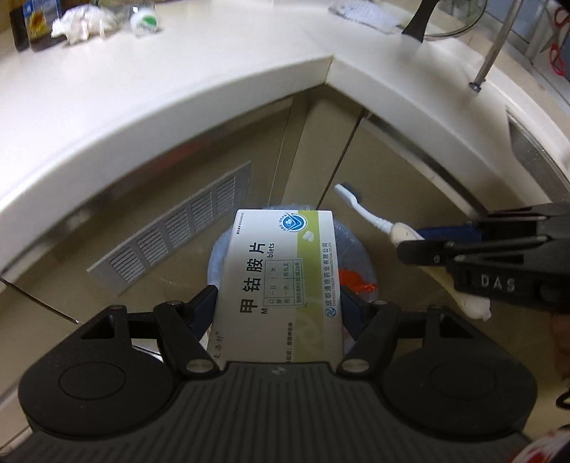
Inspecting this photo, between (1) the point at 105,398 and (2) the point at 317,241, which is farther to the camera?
(2) the point at 317,241

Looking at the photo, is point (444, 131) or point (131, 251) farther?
point (131, 251)

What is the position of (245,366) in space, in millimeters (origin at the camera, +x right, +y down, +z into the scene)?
(-9, 36, 61)

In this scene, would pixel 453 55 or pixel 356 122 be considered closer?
pixel 356 122

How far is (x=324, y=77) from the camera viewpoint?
0.254 meters

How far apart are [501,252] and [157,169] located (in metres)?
0.246

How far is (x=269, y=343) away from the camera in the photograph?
0.122 m

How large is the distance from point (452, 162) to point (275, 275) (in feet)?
0.665

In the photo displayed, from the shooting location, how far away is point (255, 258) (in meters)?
0.157

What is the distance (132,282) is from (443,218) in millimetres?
386

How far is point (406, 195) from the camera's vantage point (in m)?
0.304

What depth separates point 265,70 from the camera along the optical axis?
7.45 inches

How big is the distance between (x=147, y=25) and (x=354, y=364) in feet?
1.098

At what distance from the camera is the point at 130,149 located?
5.72 inches

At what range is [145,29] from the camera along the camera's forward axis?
0.675 ft

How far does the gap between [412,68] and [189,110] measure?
30.6 cm

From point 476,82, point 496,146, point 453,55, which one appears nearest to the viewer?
point 496,146

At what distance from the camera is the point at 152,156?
16.4 cm

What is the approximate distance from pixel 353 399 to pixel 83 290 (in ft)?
0.902

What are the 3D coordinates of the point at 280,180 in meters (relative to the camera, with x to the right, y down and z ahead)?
(0.003, -0.072, 0.429)

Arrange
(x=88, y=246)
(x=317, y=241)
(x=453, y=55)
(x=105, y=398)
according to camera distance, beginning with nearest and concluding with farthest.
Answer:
(x=105, y=398) → (x=317, y=241) → (x=88, y=246) → (x=453, y=55)

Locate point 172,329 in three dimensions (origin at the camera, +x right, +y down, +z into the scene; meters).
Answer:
(-0.035, 0.035, 0.078)

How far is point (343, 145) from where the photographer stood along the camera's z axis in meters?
0.331
